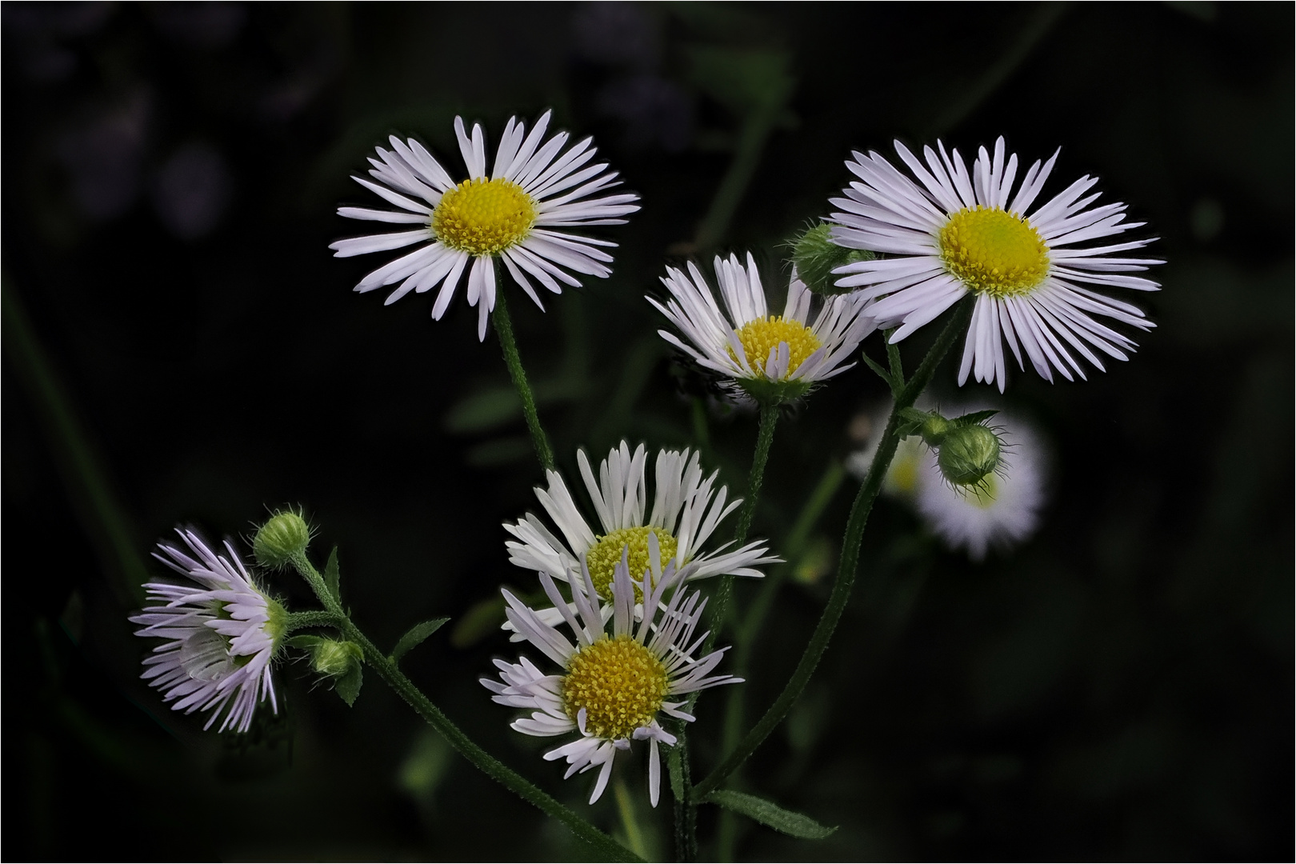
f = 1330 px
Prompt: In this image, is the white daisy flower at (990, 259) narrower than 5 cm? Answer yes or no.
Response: Yes

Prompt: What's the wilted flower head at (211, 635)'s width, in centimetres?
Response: Approximately 1.2 cm

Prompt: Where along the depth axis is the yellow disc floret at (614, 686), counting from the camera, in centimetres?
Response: Approximately 7.6 cm

